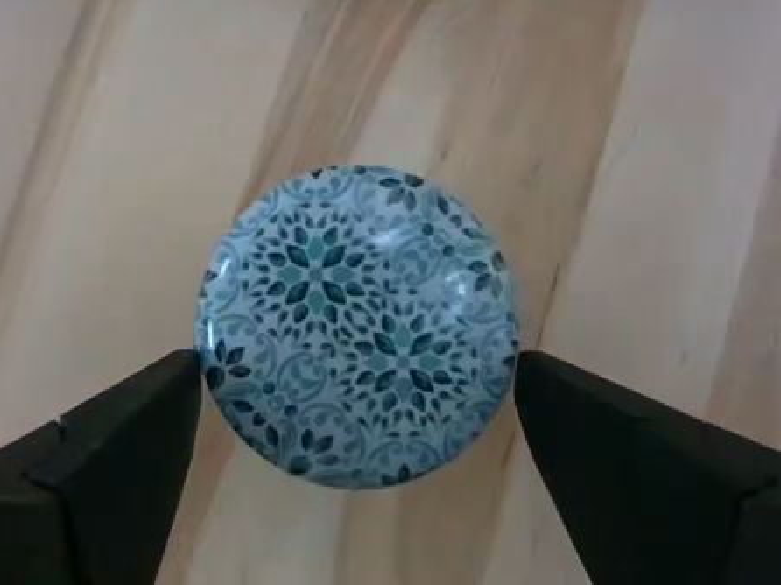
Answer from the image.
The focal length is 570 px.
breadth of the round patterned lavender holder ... 0.06m
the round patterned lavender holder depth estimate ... 0.11m
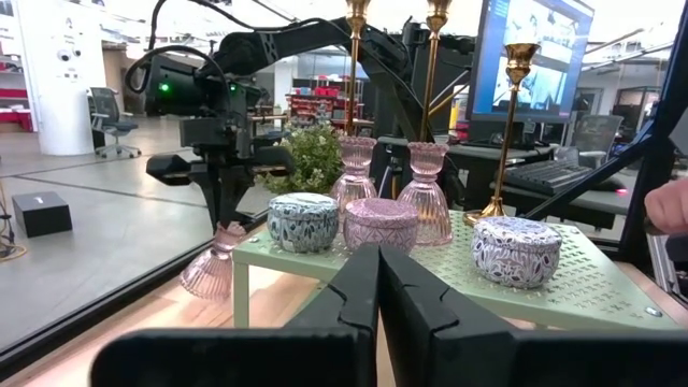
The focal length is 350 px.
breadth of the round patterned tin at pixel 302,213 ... 0.07m
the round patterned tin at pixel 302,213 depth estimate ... 0.31m
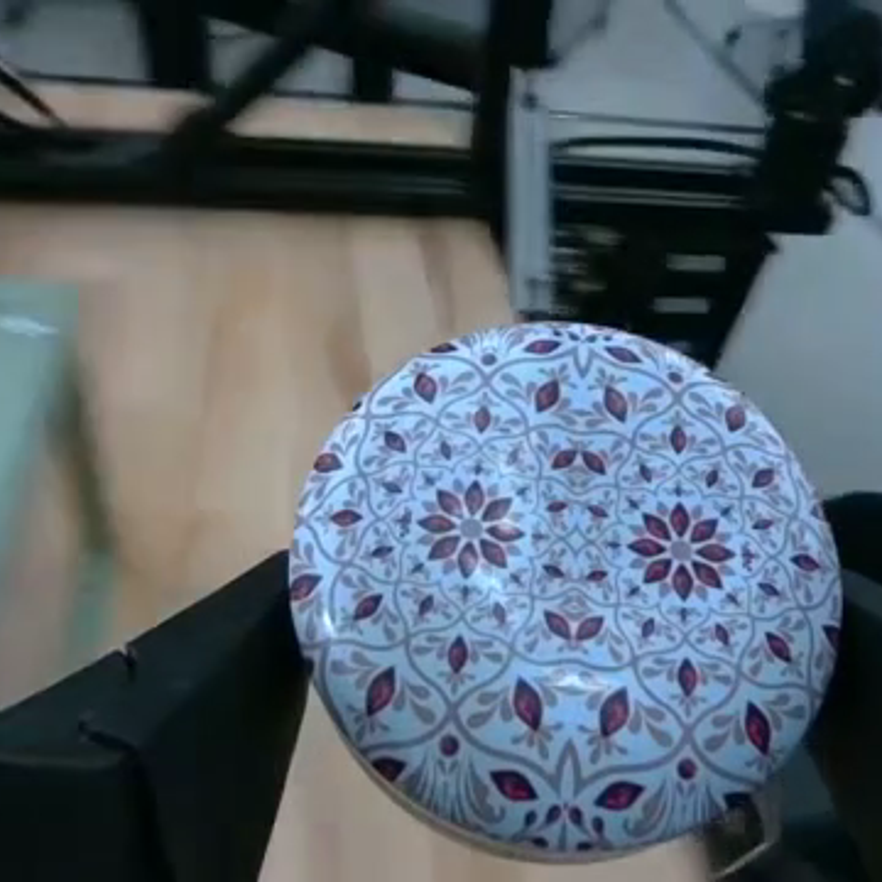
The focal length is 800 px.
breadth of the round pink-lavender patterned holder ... 0.06m
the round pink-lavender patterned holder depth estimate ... 0.08m
